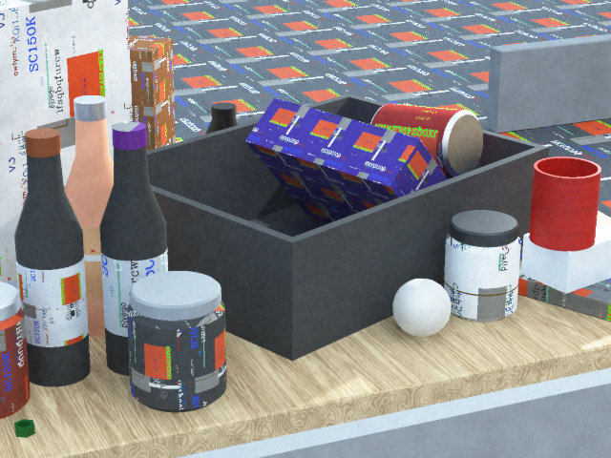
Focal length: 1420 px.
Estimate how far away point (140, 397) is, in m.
1.246
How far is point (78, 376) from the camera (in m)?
1.295
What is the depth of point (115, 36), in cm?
148.9
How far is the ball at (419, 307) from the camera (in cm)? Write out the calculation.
True span ≈ 5.5 cm
Opposite edges: (392, 307), (450, 307)
Span in the image = 450 - 392 = 58 px
Distance = focal length * true span / span in the image = 1420 * 5.5 / 58 = 134.7 cm
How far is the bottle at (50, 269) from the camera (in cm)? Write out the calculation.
True span ≈ 23.6 cm
Opposite edges: (41, 128), (58, 386)
Span in the image = sqrt((58 - 41)^2 + (386 - 128)^2) = 259 px
Distance = focal length * true span / span in the image = 1420 * 23.6 / 259 = 129.4 cm
